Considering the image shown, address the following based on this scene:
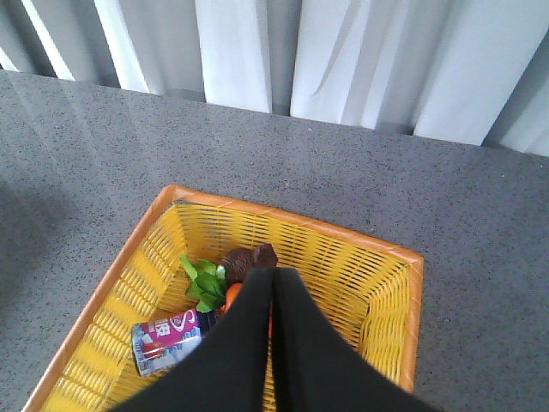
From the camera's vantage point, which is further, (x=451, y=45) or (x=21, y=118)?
(x=21, y=118)

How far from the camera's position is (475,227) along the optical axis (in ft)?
1.73

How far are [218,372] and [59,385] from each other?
0.35 meters

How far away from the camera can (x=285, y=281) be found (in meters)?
0.10

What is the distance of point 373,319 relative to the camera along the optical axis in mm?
436

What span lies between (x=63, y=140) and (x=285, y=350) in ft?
1.95

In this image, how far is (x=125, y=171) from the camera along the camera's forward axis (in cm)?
55.9

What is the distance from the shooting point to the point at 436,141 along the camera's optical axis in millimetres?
605

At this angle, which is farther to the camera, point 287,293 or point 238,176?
point 238,176

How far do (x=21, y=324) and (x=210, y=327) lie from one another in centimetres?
20.7

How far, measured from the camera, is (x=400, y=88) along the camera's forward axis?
0.58 meters

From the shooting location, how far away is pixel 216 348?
7.5 centimetres

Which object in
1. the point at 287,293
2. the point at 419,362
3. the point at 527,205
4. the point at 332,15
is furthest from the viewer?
the point at 527,205

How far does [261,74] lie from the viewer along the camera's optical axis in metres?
0.57

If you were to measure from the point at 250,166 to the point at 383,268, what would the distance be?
226mm

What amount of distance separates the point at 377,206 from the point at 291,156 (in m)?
0.13

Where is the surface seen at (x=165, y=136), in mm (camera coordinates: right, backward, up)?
(-149, -596, 85)

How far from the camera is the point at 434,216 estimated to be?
0.53 m

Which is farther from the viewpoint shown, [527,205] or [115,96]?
[115,96]

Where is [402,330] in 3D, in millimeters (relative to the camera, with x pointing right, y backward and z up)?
(121, -391, -123)

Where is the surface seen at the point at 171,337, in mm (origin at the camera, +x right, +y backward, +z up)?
(-91, -386, -129)

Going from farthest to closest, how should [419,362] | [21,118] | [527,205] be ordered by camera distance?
[21,118], [527,205], [419,362]

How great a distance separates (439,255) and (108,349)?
1.223ft
